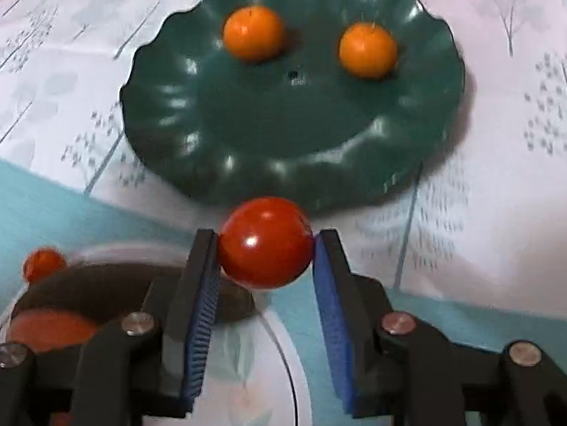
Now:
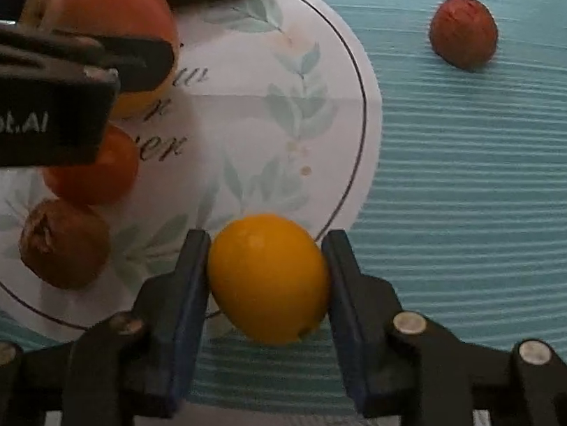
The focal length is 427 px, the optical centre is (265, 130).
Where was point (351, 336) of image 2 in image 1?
on the gripper
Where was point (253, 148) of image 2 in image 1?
out of view
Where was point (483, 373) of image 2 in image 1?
on the gripper
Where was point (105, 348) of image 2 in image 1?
on the gripper
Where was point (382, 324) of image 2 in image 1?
on the gripper
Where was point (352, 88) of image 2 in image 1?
out of view
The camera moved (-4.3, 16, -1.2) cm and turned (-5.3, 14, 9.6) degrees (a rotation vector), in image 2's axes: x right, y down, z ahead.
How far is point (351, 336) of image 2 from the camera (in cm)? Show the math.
In image 1: it moves with the camera, so can't triangulate
Depth by eye ≈ 7.7 cm
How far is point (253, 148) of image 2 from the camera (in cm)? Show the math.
In image 1: out of view, so can't triangulate
Depth by eye ≈ 16.5 cm
